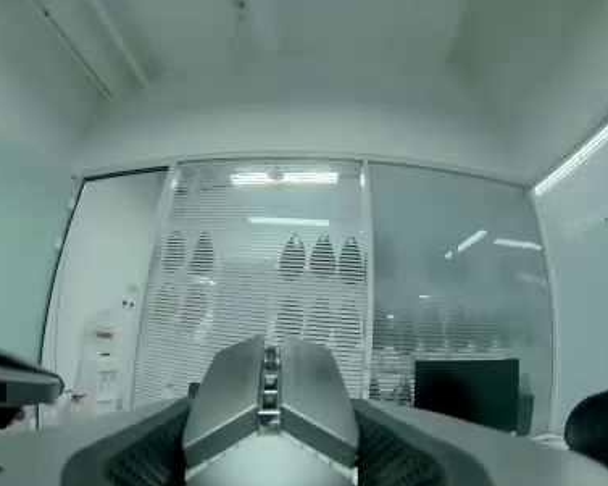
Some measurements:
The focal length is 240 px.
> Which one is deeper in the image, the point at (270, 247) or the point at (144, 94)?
The point at (144, 94).
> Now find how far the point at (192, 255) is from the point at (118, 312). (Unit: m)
0.69 m.
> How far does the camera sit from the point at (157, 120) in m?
1.68 m.
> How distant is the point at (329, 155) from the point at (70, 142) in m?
2.24 m.
